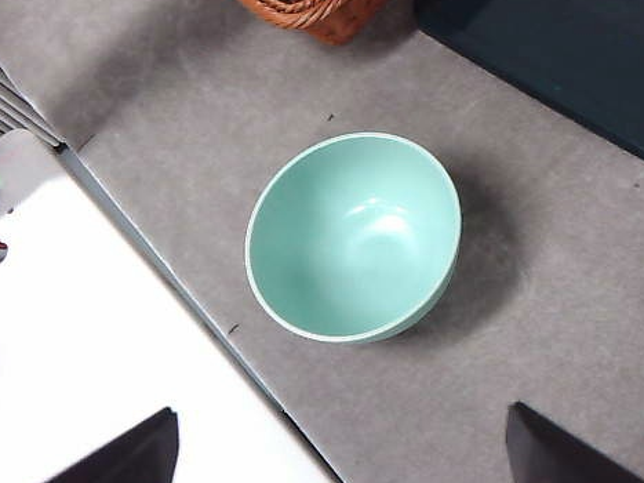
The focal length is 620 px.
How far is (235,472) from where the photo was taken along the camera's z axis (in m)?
0.356

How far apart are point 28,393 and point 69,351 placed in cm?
4.1

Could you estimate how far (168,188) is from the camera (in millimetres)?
464

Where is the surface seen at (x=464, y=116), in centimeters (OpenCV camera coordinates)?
(9.0, -7.9, 39.5)

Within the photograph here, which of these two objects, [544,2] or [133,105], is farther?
[133,105]

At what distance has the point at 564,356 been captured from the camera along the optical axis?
0.315 m

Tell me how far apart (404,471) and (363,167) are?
0.171 meters

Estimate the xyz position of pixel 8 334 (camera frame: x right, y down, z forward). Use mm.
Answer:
(-229, 69, 462)

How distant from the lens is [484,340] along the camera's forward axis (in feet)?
1.098

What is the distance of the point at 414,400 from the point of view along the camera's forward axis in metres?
0.336

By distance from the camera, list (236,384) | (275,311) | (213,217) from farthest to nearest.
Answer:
(213,217) → (236,384) → (275,311)

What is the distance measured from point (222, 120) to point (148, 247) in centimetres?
10.9

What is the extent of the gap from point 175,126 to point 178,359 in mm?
185

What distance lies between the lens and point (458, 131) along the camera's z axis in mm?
392

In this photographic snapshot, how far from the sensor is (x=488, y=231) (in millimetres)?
359

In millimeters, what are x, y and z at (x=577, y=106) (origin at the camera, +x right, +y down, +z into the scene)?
(148, -78, 361)

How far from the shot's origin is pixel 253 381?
1.257 feet

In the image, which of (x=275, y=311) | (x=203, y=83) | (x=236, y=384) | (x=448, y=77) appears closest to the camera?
(x=275, y=311)

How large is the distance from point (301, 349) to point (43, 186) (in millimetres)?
271

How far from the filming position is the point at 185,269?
42.9 cm

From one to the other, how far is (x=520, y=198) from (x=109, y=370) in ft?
0.939

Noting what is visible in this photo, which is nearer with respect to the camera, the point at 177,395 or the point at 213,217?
the point at 177,395

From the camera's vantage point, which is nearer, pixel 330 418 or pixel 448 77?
pixel 330 418
